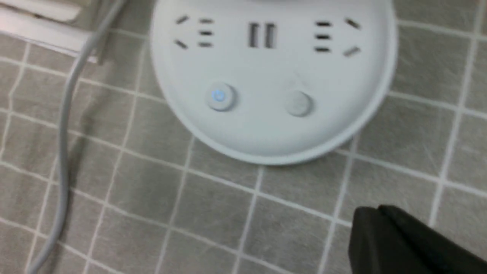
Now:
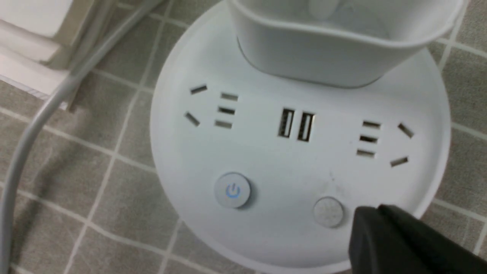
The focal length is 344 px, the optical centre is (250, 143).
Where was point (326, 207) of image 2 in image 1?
[294, 99]
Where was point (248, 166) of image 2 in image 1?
[228, 76]
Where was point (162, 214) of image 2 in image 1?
[176, 135]
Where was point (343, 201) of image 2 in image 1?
[308, 93]
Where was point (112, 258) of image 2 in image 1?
[143, 174]
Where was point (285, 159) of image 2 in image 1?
[256, 65]
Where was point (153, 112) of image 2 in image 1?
[153, 45]
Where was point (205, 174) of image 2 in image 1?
[196, 87]
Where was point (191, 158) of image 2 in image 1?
[184, 76]
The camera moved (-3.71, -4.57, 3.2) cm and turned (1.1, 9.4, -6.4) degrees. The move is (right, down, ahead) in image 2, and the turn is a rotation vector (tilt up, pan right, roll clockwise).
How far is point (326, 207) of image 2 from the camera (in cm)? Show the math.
Match in image 1: (294, 99)
Lens distortion: small
With the camera's turn undone = (294, 99) rotated by (-1.1, -9.4, 6.4) degrees = (242, 108)
Shift in y = 108 - 207 = -99 px
Pixels from centre = 108 - 143 = -35 px
Depth = (focal length * move down - pixels from centre * move ahead) / shift = (344 * (-4.57) - (-35) * 3.2) / (-99) = (-1572.08 - (-112)) / (-99) = -1460.08 / (-99) = 14.7 cm
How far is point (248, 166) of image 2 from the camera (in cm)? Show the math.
Match in image 1: (228, 76)
Lens distortion: small
With the camera's turn undone = (228, 76) rotated by (-1.1, -9.4, 6.4) degrees = (178, 76)
Shift in y = 76 - 166 = -90 px
Pixels from centre = 76 - 143 = -67 px
Depth = (focal length * move down - pixels from centre * move ahead) / shift = (344 * (-4.57) - (-67) * 3.2) / (-90) = (-1572.08 - (-214.4)) / (-90) = -1357.68 / (-90) = 15.1 cm
